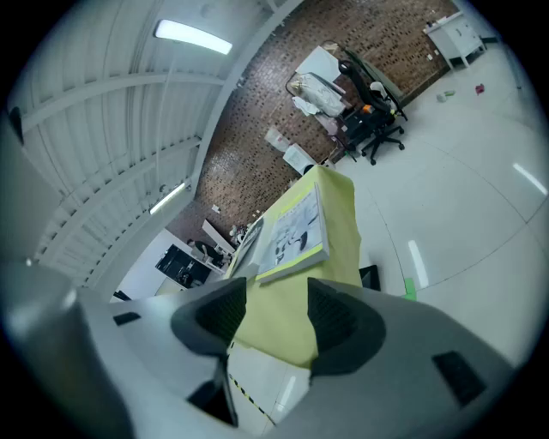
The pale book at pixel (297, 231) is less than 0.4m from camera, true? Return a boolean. true
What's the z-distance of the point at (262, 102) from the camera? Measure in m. It's roughly 1.89m from the lens.
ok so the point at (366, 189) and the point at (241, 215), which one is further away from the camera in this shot The point at (241, 215) is further away.
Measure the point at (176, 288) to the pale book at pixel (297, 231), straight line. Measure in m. Somewhere around 7.04m.
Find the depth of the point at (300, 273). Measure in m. It's 0.22m away.
